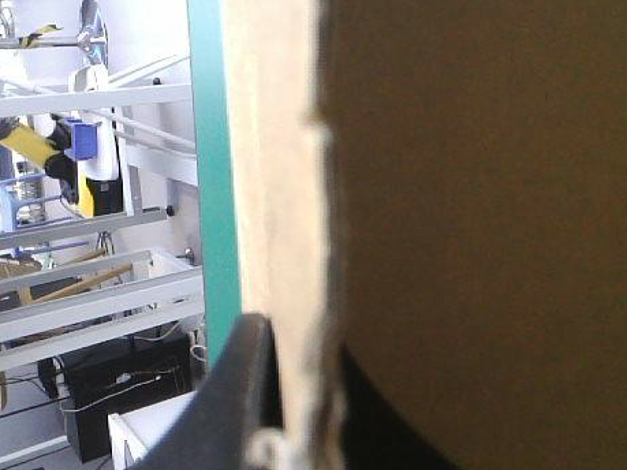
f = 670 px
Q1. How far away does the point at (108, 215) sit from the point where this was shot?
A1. 3.83 meters.

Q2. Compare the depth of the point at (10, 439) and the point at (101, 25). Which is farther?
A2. The point at (101, 25).

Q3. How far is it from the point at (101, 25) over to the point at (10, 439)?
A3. 2.14 meters.

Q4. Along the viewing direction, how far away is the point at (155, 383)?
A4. 2.91 meters.

